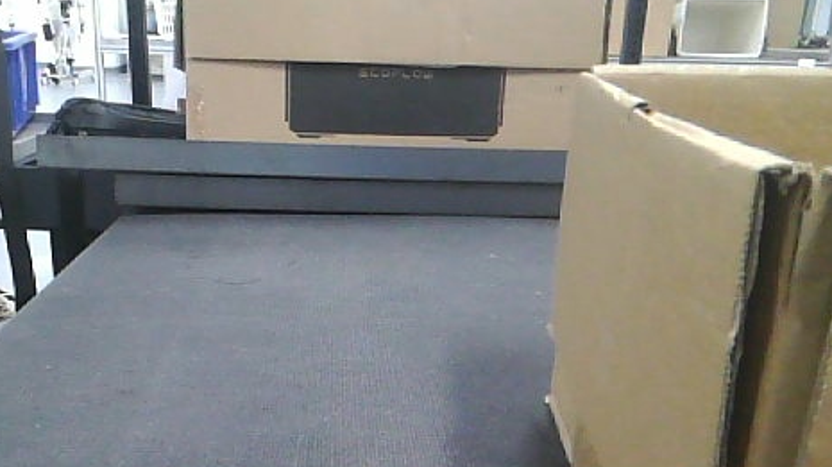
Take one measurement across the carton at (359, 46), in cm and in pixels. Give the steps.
True size ≈ 44.1 cm
Endpoints: (186, 46), (603, 46)
Size in pixels = 603 − 186 = 417 px
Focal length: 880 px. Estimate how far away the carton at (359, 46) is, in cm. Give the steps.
Depth = focal length × true size ÷ size in pixels = 880 × 44.1 ÷ 417 = 93.1 cm
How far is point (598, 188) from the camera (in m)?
0.402
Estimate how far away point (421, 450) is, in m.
0.493
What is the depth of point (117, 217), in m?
0.993
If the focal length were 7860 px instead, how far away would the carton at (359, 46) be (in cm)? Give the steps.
Depth = focal length × true size ÷ size in pixels = 7860 × 44.1 ÷ 417 = 831.2 cm
